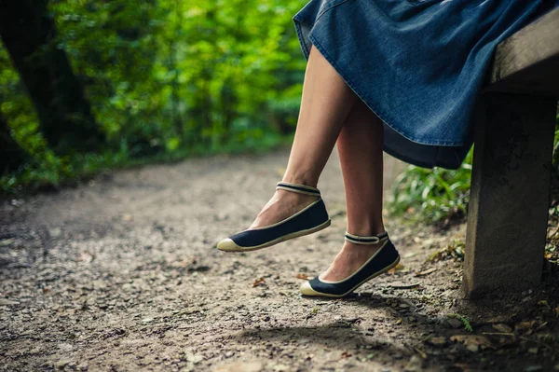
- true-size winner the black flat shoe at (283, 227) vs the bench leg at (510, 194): the bench leg
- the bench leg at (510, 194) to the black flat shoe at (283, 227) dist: 0.46 m
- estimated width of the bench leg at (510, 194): 0.16 m
